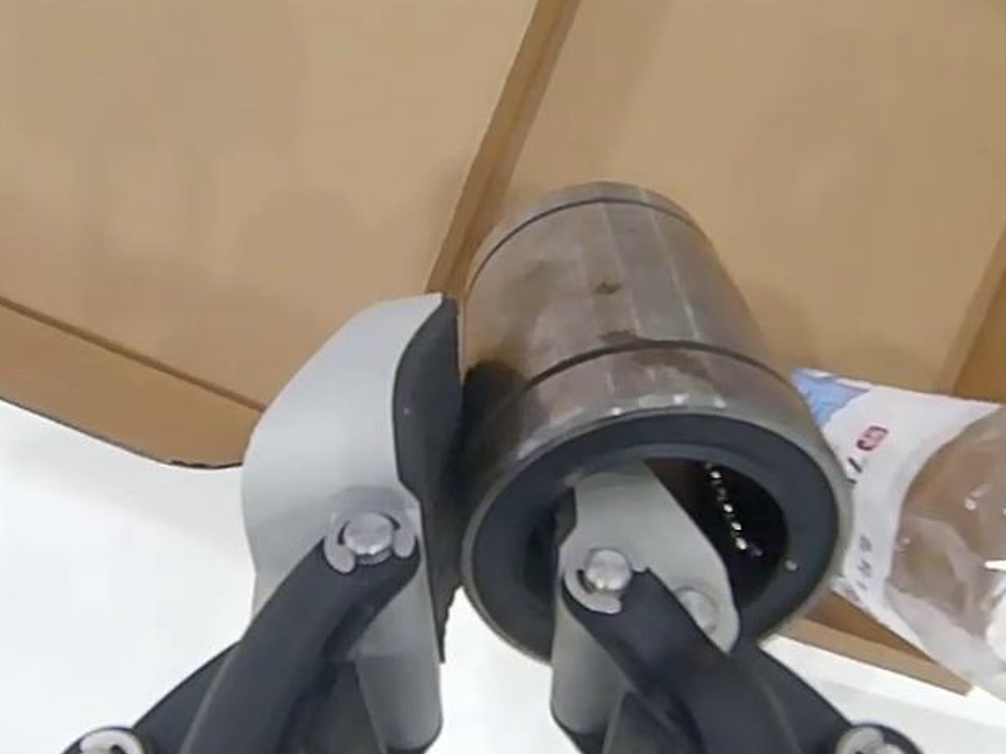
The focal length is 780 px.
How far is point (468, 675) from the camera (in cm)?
29.2
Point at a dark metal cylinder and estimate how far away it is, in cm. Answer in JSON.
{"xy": [607, 333], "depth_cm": 11.5}
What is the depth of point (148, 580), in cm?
26.9
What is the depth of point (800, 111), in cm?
27.9
